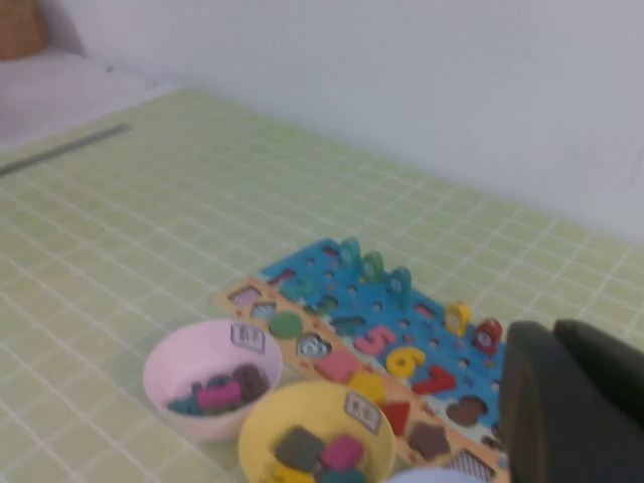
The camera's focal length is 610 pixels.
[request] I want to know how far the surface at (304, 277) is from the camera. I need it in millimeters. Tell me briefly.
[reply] That's 703 millimeters.
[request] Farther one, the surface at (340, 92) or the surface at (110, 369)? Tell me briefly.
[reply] The surface at (340, 92) is deeper.
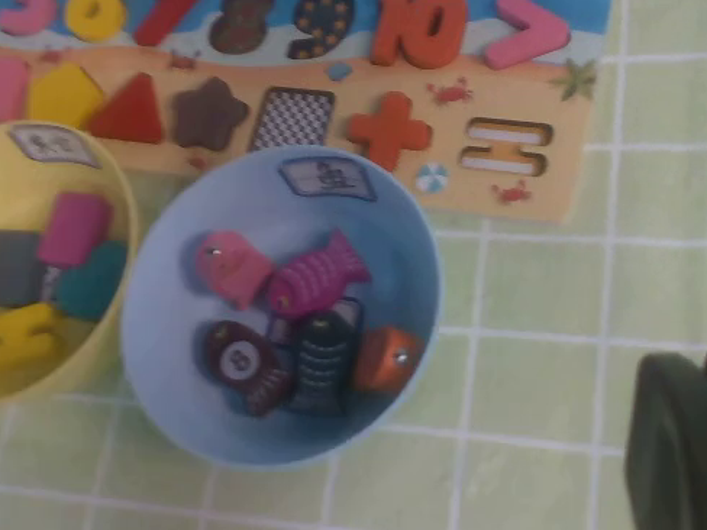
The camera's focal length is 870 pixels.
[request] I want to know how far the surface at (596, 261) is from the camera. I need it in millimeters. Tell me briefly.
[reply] That's 338 millimeters.
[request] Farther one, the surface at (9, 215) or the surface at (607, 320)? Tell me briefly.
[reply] The surface at (9, 215) is deeper.
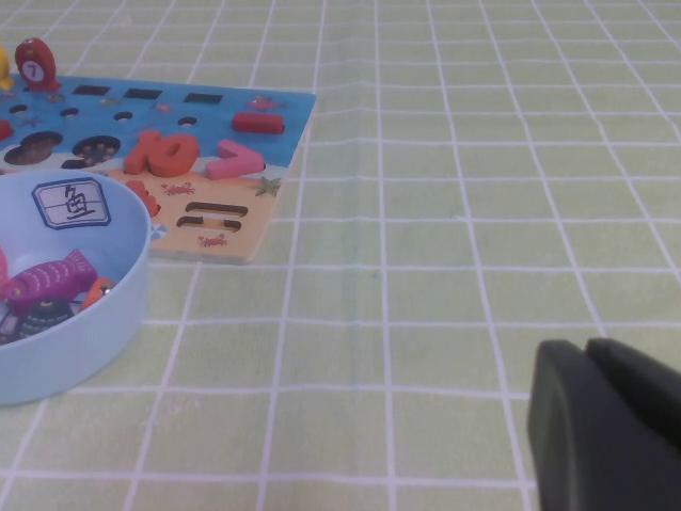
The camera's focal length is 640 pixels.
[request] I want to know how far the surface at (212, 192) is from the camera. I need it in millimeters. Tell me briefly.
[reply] That's 380 millimeters.
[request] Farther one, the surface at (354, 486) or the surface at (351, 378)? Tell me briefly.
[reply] The surface at (351, 378) is deeper.
